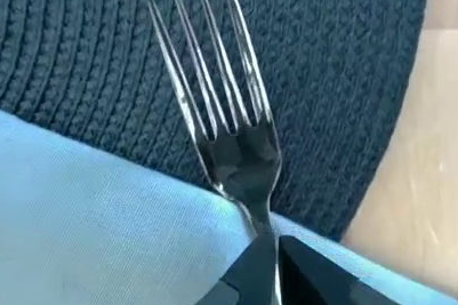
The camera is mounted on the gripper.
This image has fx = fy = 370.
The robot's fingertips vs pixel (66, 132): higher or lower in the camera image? Lower
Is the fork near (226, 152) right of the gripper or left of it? Left
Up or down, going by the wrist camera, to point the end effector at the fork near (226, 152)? Up
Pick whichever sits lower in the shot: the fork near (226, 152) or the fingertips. The fingertips
